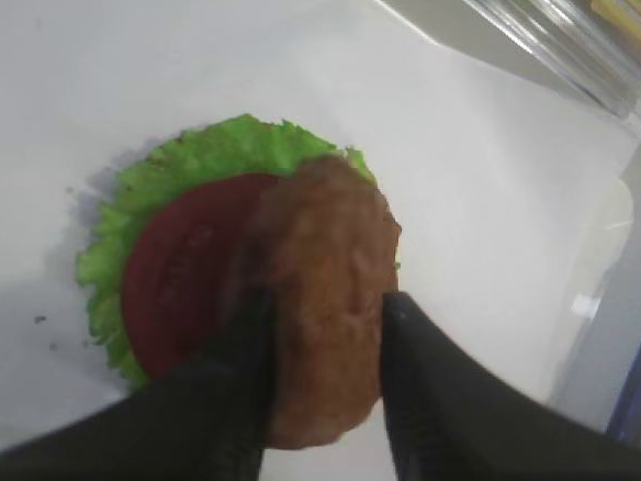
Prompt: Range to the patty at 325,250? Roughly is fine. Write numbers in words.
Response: Twelve centimetres

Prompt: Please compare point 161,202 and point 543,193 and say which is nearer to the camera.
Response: Point 161,202

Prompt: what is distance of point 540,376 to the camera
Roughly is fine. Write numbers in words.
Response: Twenty-six centimetres

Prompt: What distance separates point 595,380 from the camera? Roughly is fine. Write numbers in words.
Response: Twenty-six centimetres

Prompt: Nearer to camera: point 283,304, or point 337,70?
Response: Point 283,304

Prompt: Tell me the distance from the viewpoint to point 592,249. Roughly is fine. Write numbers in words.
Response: Twenty-seven centimetres

